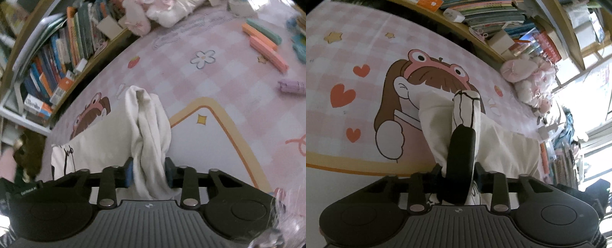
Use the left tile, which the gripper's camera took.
Quick one: depth of the low bookshelf seen at x=57, y=63 in inches? No need to be exact. Answer in JSON. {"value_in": 16}
distance camera the point at x=139, y=19
[inches] No need to be exact. Answer in JSON. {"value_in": 11}
Find the distance between the point at x=120, y=19 and the camera. [inches] No need to be exact. Answer in JSON. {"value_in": 13}
What distance is the point at x=30, y=79 from the camera at in inches? No need to be exact. Answer in JSON. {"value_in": 17}
